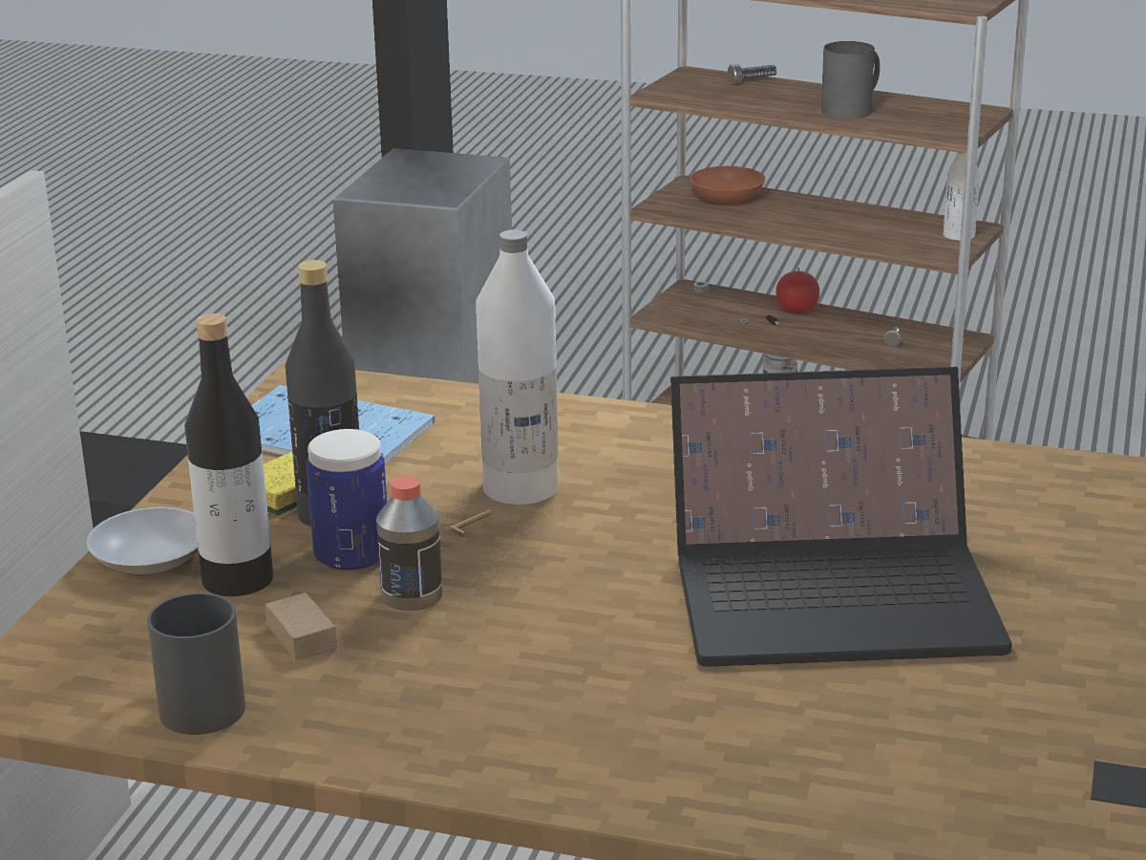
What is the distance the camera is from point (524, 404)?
7.317 feet

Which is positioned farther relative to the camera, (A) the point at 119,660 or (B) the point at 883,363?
(B) the point at 883,363

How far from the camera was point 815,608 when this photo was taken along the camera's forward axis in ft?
6.72

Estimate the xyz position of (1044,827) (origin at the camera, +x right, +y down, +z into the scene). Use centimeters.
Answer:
(40.9, 34.5, 173.5)

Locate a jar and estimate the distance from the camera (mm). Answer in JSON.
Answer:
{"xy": [346, 497], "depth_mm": 2111}

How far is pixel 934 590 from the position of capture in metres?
2.07

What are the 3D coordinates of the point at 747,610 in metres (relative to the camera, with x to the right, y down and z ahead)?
(0.178, 0.184, 2.046)

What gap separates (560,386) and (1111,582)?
244.1cm

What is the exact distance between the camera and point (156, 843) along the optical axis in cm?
301.0

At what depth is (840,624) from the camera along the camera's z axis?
6.621 ft

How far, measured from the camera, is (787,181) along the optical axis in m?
5.69

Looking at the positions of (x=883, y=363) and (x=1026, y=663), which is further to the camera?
(x=883, y=363)

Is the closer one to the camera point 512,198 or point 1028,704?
point 1028,704

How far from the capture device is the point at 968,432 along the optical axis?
166.23 inches

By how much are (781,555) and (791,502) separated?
0.06 m

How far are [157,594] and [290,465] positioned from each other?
27.0cm

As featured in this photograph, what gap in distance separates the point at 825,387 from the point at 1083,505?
0.34 metres

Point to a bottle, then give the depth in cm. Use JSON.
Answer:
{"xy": [317, 377], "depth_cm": 215.8}

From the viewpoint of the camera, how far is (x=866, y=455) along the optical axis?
7.111 ft
